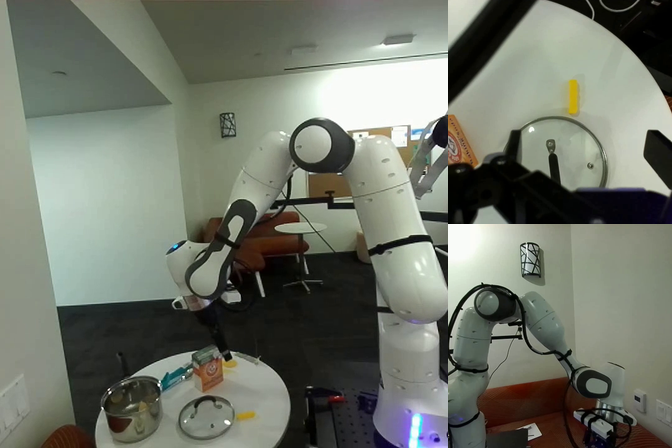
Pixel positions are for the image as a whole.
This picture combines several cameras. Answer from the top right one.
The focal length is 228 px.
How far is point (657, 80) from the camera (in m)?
1.058
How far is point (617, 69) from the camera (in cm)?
36.6
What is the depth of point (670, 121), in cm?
36.7
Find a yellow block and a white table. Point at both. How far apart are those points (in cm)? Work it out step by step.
Yellow block: pixel (573, 96), depth ~ 35.8 cm
White table: pixel (525, 78), depth ~ 36.7 cm
Gap in the image plane ~ 8.1 cm
Depth gap = 36.7 - 35.8 = 0.9 cm
Distance = sqrt(gap in the image plane**2 + depth gap**2) = sqrt(8.1**2 + 0.9**2) = 8.1 cm
